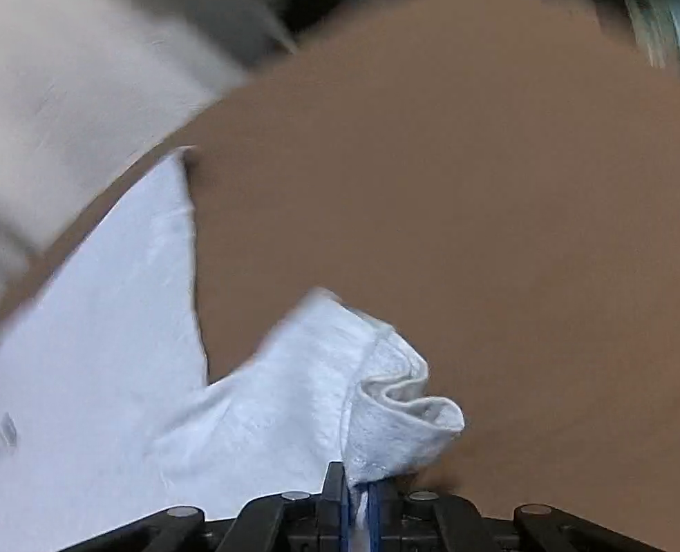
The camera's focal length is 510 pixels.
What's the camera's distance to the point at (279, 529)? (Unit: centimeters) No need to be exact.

8 centimeters.

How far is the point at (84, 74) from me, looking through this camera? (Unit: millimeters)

798 millimeters.

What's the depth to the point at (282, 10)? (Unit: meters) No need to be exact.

0.95 meters.

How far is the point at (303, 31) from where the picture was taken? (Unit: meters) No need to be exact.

0.97 meters.

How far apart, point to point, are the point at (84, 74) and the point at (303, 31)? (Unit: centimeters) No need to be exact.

43 centimeters.

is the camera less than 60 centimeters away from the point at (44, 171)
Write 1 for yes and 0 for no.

0

